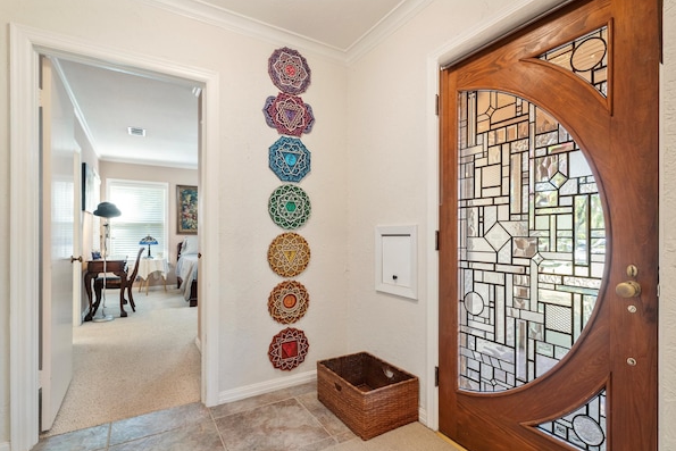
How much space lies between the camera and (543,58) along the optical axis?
141 centimetres

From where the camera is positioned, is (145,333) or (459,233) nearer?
(459,233)

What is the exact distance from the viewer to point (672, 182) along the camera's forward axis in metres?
0.63

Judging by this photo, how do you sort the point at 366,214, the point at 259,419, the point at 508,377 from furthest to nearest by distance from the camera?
the point at 366,214, the point at 259,419, the point at 508,377

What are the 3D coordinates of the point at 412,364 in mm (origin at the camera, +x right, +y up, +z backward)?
(447, -825, -1978)

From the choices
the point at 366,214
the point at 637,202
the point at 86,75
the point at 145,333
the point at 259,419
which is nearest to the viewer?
the point at 637,202

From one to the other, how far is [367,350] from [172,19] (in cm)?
246

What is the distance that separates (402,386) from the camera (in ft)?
6.09

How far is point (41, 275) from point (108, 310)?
361 cm

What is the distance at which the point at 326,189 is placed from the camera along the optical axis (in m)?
2.58

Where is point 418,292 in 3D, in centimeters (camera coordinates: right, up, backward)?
(47, -39, -195)

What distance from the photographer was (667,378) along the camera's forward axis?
2.05ft

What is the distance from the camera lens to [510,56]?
1535 mm

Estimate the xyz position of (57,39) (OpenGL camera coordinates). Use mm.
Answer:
(-1452, 963, -1789)

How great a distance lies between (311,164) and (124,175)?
18.4ft

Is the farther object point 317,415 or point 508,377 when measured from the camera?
point 317,415

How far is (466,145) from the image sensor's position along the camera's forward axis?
174 centimetres

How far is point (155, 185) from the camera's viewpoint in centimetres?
679

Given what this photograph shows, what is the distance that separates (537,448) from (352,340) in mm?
1399

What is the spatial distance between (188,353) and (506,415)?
2672 millimetres

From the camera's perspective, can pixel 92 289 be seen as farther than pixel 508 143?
Yes

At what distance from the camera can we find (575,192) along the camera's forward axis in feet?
4.19

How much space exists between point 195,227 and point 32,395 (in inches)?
221
